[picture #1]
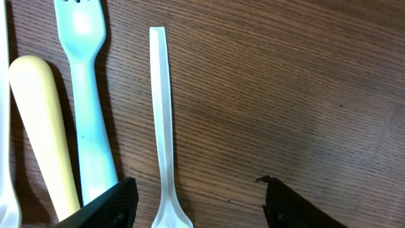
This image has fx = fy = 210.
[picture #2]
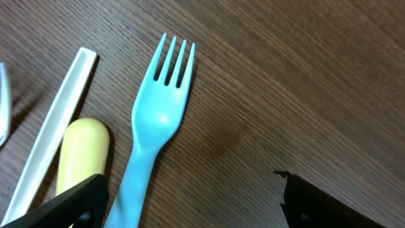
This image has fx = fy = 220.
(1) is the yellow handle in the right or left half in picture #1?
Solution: Left.
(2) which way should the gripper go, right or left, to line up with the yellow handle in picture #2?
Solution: Left.
